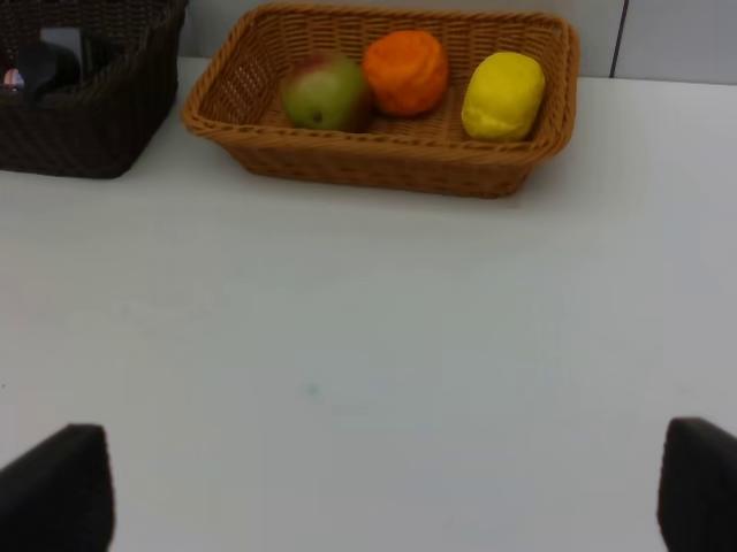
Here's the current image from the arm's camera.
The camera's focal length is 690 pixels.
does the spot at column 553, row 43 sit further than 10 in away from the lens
yes
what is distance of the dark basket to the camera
21.5 in
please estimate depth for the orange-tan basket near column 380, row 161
20.5 in
